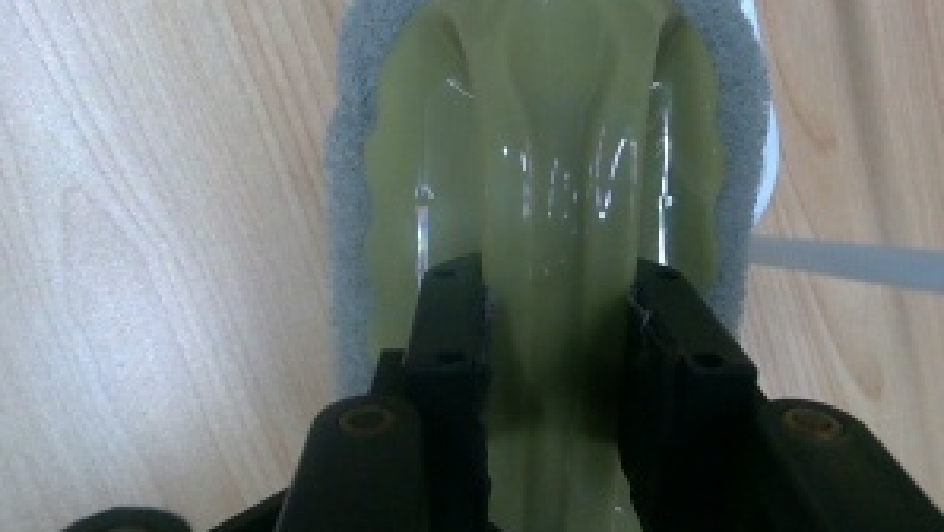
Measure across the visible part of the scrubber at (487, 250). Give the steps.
True size ≈ 7.5 cm
Edges: (335, 238), (742, 272)
Apparent size = √((742 - 335)² + (272 - 238)²) = 408 px
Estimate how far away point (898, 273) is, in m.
0.127
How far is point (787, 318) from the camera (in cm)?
23.3
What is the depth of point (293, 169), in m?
0.190
